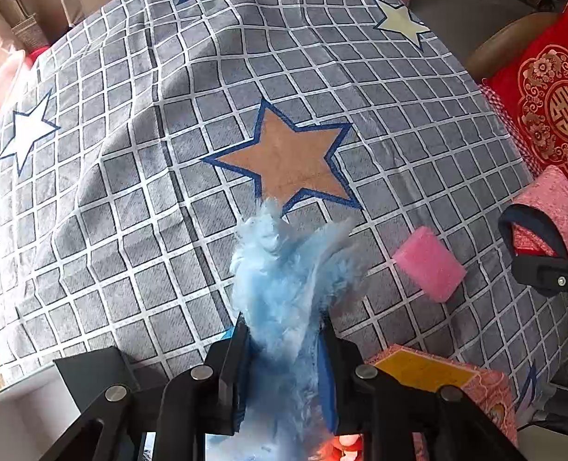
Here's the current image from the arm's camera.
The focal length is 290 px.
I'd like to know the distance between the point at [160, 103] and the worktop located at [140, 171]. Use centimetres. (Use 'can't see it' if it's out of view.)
approx. 7.7 cm
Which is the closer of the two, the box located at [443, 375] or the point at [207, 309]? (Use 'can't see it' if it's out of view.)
the box located at [443, 375]
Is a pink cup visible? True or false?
false
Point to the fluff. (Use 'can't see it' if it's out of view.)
[284, 264]
